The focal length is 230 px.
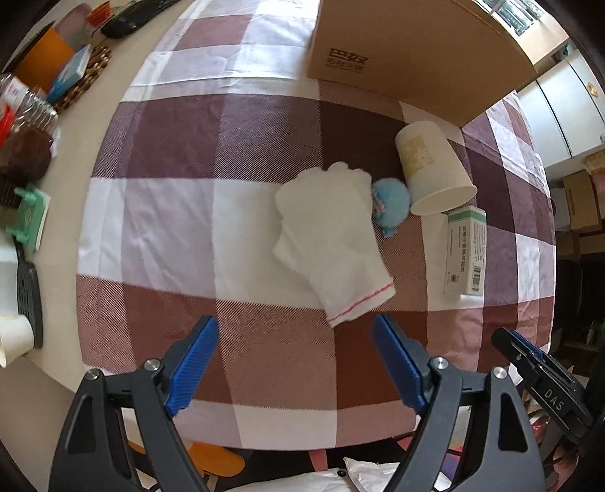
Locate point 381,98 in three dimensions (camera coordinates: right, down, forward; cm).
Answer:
(9.7, -18.4, 21.1)

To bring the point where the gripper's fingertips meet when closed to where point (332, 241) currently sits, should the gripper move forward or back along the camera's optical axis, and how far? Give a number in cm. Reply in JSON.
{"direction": "forward", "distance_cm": 4.1}

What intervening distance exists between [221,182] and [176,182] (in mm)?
45

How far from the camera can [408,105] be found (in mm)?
211

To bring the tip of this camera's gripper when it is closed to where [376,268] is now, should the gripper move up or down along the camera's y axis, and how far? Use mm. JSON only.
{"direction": "up", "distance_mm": 26}

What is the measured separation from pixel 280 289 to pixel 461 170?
0.624 feet

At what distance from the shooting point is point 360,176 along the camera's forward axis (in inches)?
7.17

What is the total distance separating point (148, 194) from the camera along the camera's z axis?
0.607 feet

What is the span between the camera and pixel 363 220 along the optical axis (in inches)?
6.69

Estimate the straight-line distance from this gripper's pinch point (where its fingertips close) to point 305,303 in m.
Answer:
0.066

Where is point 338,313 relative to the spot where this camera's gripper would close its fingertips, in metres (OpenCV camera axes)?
(0.032, 0.009, 0.049)

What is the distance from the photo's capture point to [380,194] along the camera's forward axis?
184 millimetres

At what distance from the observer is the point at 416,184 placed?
0.583 ft

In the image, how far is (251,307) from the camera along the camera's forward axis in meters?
0.190

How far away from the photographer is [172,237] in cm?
18.7

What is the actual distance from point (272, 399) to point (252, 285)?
107mm

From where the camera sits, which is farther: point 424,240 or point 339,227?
point 424,240

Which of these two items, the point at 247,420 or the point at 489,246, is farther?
the point at 489,246

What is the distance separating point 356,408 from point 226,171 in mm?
264

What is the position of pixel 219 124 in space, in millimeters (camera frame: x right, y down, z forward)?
(-79, -132, 195)

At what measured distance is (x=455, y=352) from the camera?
21.6cm

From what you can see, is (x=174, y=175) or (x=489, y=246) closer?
(x=174, y=175)

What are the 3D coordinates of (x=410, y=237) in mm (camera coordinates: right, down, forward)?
(108, -20, 205)

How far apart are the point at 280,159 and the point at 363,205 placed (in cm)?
8.8

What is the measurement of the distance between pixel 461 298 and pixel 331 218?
0.183 m
